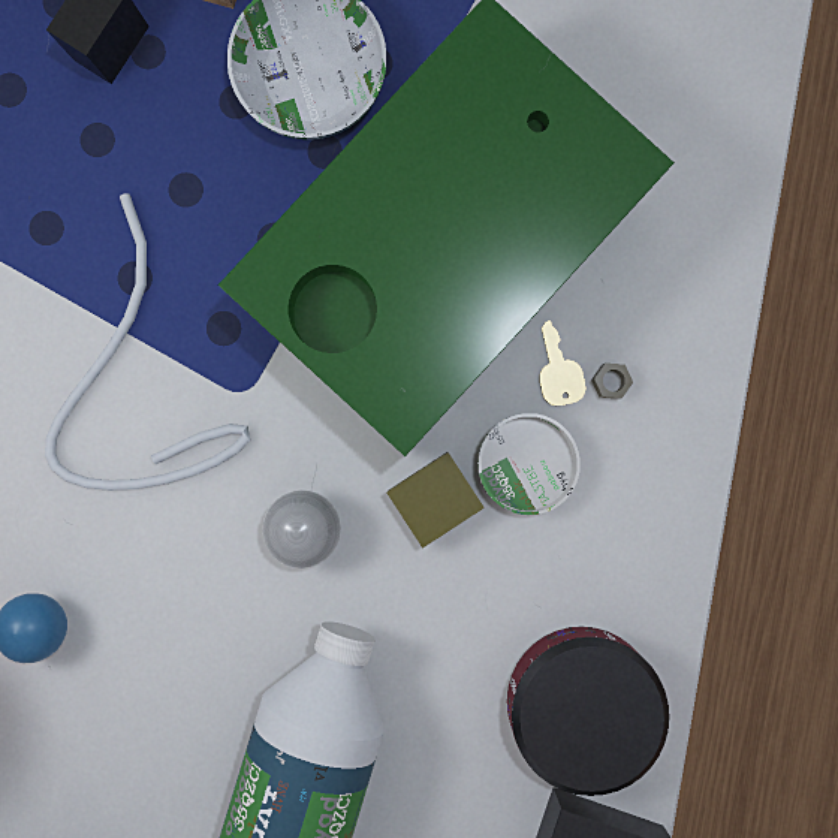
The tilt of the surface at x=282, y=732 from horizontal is 30 degrees.
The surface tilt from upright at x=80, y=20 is 90 degrees.
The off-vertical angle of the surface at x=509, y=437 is 90 degrees.
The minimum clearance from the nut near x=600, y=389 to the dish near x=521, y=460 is 3 cm.
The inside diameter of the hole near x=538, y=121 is 1 cm.
